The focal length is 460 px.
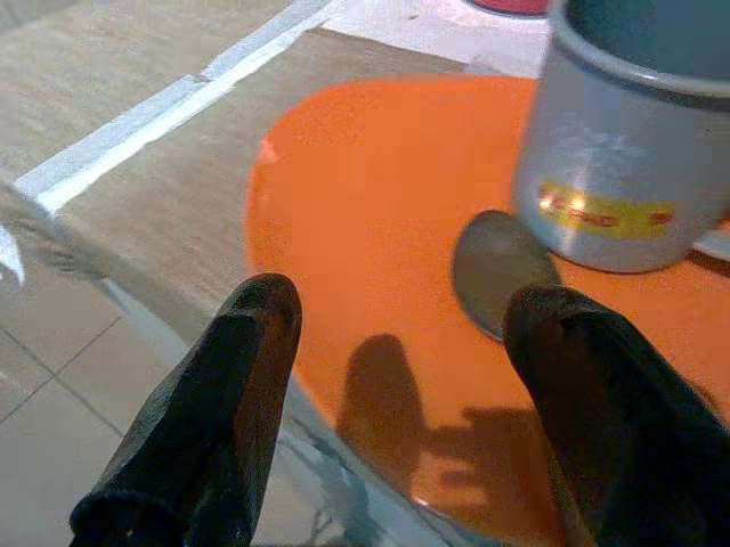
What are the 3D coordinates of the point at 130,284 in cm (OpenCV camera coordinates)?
(-10.7, 0.7, 21.1)

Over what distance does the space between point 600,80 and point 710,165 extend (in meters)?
0.040

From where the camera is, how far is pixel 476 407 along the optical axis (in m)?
0.143

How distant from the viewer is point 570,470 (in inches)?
3.10

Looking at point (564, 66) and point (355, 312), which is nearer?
point (564, 66)

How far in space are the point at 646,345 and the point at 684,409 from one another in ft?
0.040

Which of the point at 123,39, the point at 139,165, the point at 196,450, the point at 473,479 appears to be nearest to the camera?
the point at 196,450

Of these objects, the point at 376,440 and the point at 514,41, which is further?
the point at 514,41

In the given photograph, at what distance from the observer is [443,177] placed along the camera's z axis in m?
0.213

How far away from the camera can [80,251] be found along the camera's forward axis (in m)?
0.222

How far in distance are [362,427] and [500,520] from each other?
0.147 feet

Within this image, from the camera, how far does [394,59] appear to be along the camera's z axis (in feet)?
1.008

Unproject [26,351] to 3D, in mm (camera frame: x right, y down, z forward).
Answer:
(-684, 169, 931)

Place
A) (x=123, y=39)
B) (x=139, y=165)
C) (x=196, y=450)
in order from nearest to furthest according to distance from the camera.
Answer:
(x=196, y=450), (x=139, y=165), (x=123, y=39)

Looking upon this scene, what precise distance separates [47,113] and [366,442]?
27.5 centimetres

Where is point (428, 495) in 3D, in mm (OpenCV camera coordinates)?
(17, 62, 127)

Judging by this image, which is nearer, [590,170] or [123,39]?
[590,170]

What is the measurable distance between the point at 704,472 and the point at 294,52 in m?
0.326

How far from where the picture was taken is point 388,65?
303mm

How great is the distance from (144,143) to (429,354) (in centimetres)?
19.9

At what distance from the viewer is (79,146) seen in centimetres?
25.3

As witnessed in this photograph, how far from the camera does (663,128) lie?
0.411ft

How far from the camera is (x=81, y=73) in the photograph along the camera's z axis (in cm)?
30.6
